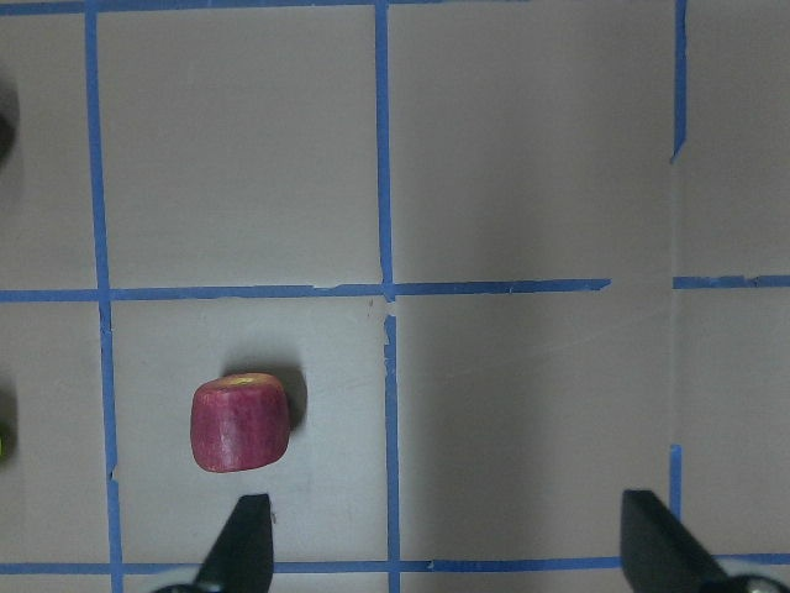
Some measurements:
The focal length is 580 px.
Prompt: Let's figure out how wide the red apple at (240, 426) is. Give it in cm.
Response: ~7.2 centimeters

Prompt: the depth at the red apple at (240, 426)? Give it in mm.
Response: ~429 millimeters

